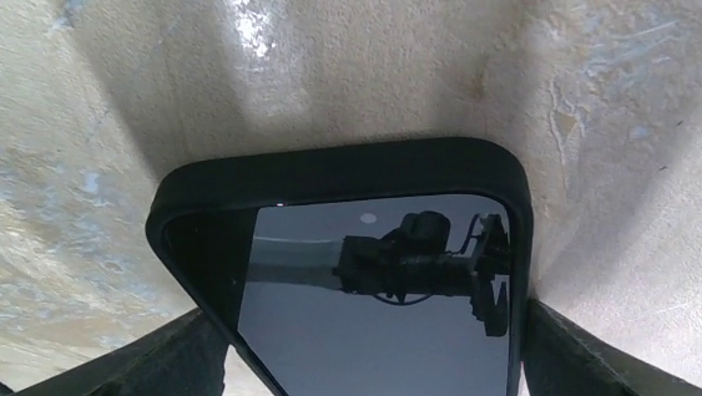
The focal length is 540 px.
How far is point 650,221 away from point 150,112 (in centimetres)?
10.5

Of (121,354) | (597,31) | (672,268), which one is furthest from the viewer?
(672,268)

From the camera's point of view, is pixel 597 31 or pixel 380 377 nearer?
pixel 597 31

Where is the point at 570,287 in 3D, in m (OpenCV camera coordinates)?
(0.057, 0.023, 0.134)

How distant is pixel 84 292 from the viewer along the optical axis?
14.6 cm

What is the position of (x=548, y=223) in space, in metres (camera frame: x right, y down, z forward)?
(0.044, 0.006, 0.116)

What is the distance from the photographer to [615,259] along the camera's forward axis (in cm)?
12.4

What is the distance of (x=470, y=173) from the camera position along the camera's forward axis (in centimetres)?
9.5

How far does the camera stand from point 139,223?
0.124 m

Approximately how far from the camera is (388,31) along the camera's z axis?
0.273 ft

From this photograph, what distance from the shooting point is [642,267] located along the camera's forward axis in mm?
126

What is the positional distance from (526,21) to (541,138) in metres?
0.025

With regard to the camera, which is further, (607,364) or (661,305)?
(661,305)

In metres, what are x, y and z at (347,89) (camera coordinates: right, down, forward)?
(0.000, -0.018, 0.092)

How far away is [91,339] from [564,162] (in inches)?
5.74

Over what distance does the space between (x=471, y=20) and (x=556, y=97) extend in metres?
0.022

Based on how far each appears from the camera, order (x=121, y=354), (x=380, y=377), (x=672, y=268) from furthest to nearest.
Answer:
(x=380, y=377)
(x=672, y=268)
(x=121, y=354)

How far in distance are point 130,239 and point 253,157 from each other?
4.3cm

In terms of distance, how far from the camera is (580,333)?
0.108 m

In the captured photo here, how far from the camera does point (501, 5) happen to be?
3.10 inches

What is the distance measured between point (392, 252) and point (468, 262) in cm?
1.6

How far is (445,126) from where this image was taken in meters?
0.097

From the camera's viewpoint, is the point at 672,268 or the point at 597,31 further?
the point at 672,268
